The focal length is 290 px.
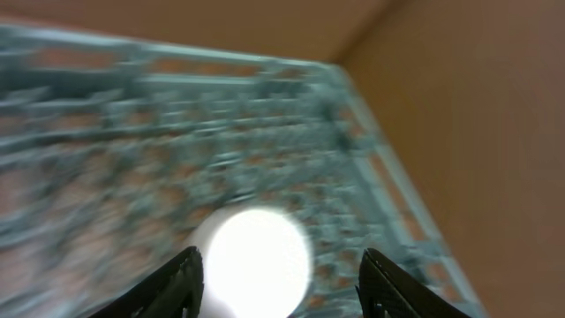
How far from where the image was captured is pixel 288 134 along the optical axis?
1.505 ft

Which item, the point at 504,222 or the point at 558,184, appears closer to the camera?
the point at 558,184

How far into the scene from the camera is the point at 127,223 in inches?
11.05

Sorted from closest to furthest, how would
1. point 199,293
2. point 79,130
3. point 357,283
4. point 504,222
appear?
1. point 199,293
2. point 79,130
3. point 357,283
4. point 504,222

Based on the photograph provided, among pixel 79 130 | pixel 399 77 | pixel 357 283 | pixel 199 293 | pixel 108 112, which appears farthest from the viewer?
pixel 399 77

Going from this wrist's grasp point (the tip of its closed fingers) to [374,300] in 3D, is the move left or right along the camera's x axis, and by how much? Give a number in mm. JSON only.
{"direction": "right", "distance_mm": 27}

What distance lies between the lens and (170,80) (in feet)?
1.13

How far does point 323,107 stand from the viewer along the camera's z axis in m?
0.53

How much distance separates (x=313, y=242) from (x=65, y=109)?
330 mm

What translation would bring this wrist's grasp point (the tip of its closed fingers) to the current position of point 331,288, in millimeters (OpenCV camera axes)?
(67, 133, 273)

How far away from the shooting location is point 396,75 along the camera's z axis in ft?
1.94

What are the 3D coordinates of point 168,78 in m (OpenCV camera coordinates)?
(-0.134, -0.096, 0.342)

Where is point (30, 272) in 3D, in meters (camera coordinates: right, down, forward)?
(-0.200, 0.092, 0.228)

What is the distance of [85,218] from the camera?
0.871 ft

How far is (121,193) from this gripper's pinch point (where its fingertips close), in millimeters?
253

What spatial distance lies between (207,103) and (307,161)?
174 mm

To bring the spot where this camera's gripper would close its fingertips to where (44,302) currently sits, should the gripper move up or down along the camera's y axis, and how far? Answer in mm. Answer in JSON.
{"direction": "down", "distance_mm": 78}

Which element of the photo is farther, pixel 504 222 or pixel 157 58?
pixel 504 222

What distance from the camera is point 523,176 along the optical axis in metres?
0.46

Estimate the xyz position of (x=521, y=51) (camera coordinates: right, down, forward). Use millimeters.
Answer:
(375, -165, 440)

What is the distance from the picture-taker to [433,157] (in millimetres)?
558

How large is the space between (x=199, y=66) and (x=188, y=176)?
5.41 inches

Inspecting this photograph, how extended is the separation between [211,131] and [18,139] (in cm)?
19.2

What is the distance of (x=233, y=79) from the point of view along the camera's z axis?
40.6 centimetres

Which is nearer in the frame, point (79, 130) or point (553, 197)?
point (79, 130)

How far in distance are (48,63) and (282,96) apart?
1.031 ft

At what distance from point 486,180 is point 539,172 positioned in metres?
0.07
